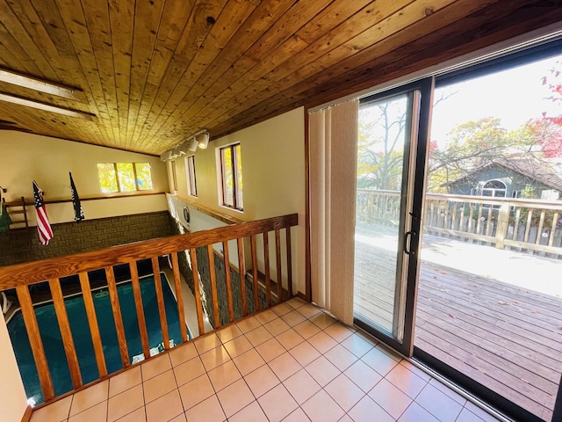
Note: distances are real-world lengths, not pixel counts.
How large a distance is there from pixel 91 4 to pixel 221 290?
4568 millimetres

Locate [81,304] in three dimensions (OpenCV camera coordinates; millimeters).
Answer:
(-5655, 2647, 6539)

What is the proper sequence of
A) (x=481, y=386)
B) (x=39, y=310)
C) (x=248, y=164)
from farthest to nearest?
(x=39, y=310), (x=248, y=164), (x=481, y=386)

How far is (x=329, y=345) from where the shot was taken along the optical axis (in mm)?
1903

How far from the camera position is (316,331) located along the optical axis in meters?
2.08

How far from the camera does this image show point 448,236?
3.93 m

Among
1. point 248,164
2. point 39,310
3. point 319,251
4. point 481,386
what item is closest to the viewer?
point 481,386

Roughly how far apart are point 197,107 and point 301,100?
1218mm

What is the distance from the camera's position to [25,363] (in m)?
4.46

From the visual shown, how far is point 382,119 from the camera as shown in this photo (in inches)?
67.8

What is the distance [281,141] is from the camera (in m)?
2.58

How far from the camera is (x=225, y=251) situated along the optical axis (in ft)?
7.18

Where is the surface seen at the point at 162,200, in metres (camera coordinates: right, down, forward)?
(-4.34, -0.40, 8.49)

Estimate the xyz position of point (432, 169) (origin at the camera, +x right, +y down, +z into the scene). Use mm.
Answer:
(1989, -548, 3033)

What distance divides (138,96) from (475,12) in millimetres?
2813

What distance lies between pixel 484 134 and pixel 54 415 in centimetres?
408

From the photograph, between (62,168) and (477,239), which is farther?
(62,168)

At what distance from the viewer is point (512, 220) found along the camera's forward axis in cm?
307

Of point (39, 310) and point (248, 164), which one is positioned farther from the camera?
point (39, 310)

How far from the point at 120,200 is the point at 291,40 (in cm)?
838

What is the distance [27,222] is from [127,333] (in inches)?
168

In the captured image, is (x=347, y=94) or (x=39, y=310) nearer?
(x=347, y=94)

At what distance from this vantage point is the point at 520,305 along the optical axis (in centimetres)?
234
